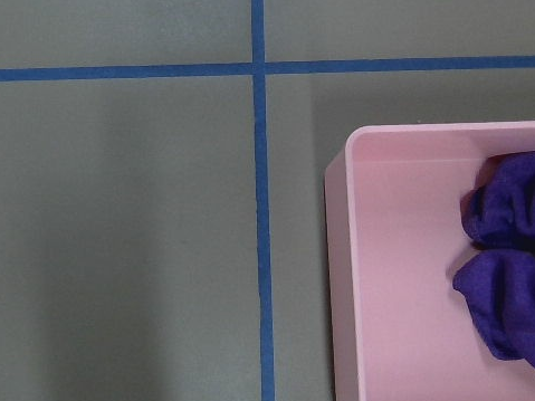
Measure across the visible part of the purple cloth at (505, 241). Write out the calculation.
True size ≈ 15.3 cm
Endpoints: (505, 154), (505, 360)
Size in the image = 360 - 154 = 206 px
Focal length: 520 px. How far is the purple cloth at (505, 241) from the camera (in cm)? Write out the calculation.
Depth = focal length · true size / size in the image = 520 · 15.3 / 206 = 38.6 cm
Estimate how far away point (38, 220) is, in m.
0.413
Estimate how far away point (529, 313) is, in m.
0.349
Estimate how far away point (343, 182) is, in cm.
32.5
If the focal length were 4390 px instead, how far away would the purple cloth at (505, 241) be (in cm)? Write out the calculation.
Depth = focal length · true size / size in the image = 4390 · 15.3 / 206 = 326.1 cm
